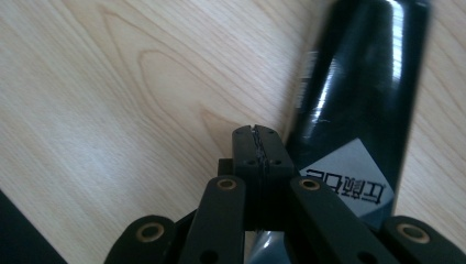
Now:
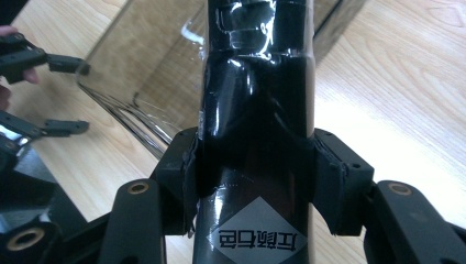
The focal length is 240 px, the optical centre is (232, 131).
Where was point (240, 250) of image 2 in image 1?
moved
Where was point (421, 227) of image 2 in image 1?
on the gripper
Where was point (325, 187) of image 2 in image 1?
on the gripper
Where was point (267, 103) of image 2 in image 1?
moved
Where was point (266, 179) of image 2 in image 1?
moved
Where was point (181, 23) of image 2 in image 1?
out of view
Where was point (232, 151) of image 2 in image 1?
moved
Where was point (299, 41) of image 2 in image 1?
moved
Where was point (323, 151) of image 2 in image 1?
on the gripper
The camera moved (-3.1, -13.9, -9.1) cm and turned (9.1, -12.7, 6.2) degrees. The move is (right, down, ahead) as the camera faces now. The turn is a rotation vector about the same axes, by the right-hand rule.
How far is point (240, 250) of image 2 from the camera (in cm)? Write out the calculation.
Same point in image 1: it moved, so can't triangulate
Depth by eye ≈ 7.8 cm
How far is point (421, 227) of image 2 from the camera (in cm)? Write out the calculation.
Same point in image 1: it moves with the camera, so can't triangulate
Depth by eye ≈ 5.3 cm
